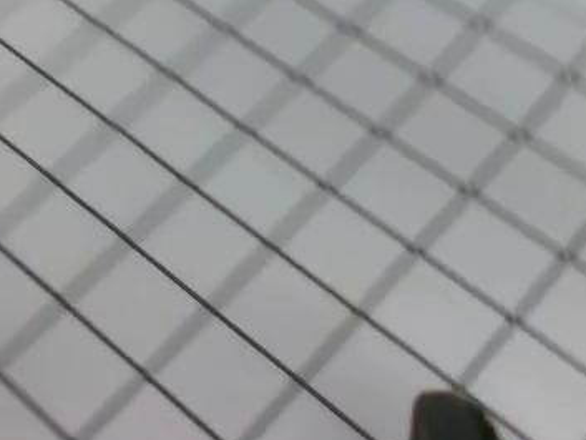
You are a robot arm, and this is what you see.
What depth does the camera see point x=185, y=249 at?
a) 439 mm b) 272 mm
Answer: a
Give the depth of point x=314, y=220 relative to the camera.
a) 4503 mm b) 451 mm c) 971 mm d) 2091 mm
Answer: b
does the camera sit more than 400 mm from point x=537, y=165
a) Yes b) No
Answer: a
Checking: how far is point x=239, y=117 from point x=160, y=112?
a) 38 mm b) 10 mm c) 19 mm
Answer: a
If I'm looking through this camera, how far away is point x=188, y=258?
a) 437 mm b) 952 mm
Answer: a
Say how far point x=188, y=258 is from point x=185, y=249. Answer in mm.
Answer: 4 mm.
